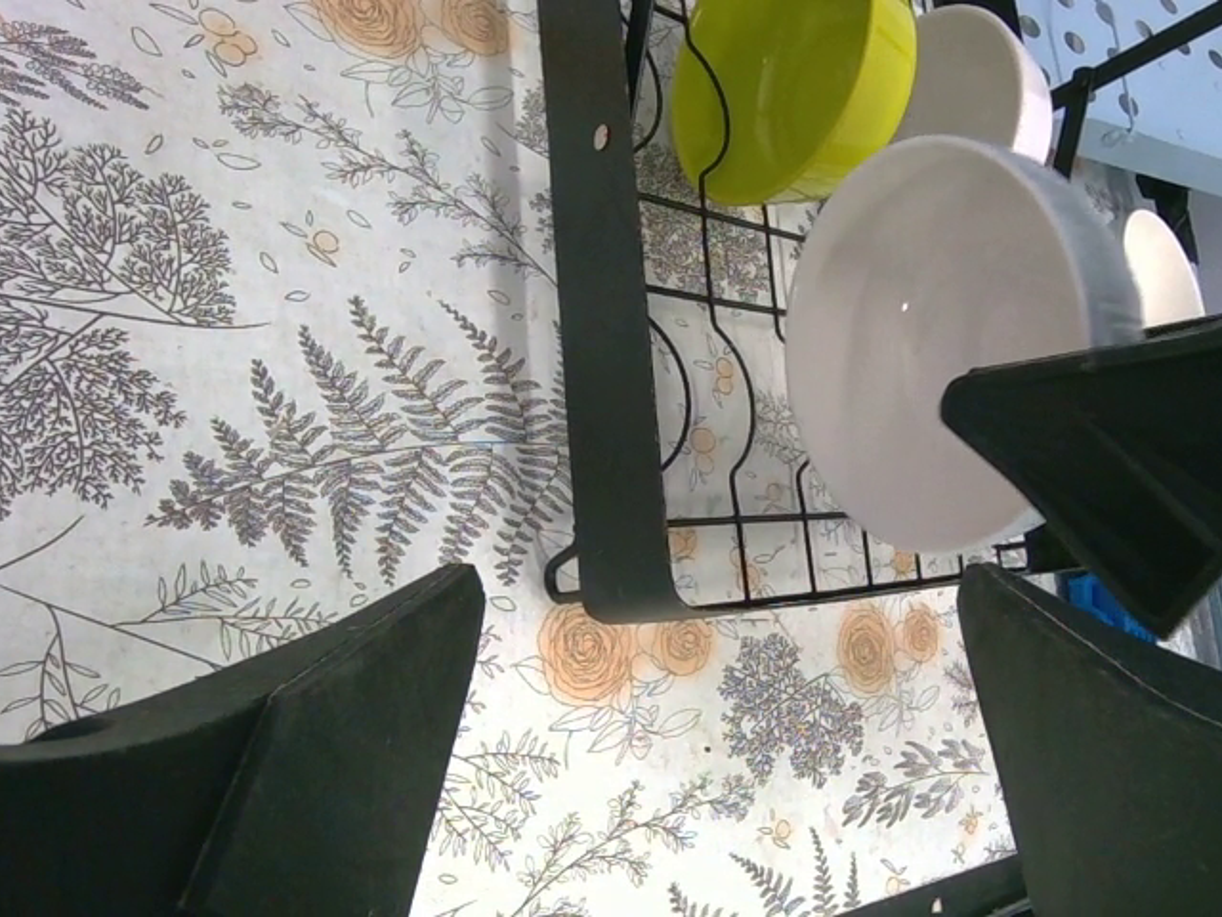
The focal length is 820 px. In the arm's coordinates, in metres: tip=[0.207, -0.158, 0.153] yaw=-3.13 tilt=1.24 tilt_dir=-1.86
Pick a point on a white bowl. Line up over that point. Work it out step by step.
White bowl: pixel (961, 272)
Spot straight below the gripper: (429, 617)
Error right in the image ≈ 0.105 m
Error up in the image ≈ 0.102 m
Image right, in the arm's axes = (cos(yaw), sin(yaw)) = (cos(-3.13), sin(-3.13)) = (-1.000, -0.012)
Image up, in the arm's axes = (-sin(yaw), cos(yaw)) = (0.012, -1.000)
Move = error right × image right + error up × image up = 0.105 × (-1.000, -0.012) + 0.102 × (0.012, -1.000) = (-0.104, -0.103) m
New position = tip + move = (0.207, -0.158) + (-0.104, -0.103) = (0.103, -0.261) m
Length of the move = √((-0.104)² + (-0.103)²) = 0.146 m
Lined up already (within 0.02 m)? 0.146 ≥ 0.02, so no
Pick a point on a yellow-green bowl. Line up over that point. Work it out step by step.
Yellow-green bowl: pixel (814, 58)
Spot straight below the gripper: (429, 617)
Error right in the image ≈ 0.100 m
Error up in the image ≈ 0.215 m
Image right, in the arm's axes = (cos(yaw), sin(yaw)) = (cos(-3.13), sin(-3.13)) = (-1.000, -0.012)
Image up, in the arm's axes = (-sin(yaw), cos(yaw)) = (0.012, -1.000)
Move = error right × image right + error up × image up = 0.100 × (-1.000, -0.012) + 0.215 × (0.012, -1.000) = (-0.097, -0.216) m
New position = tip + move = (0.207, -0.158) + (-0.097, -0.216) = (0.110, -0.374) m
Length of the move = √((-0.097)² + (-0.216)²) = 0.237 m
Lined up already (within 0.02 m)? 0.237 ≥ 0.02, so no
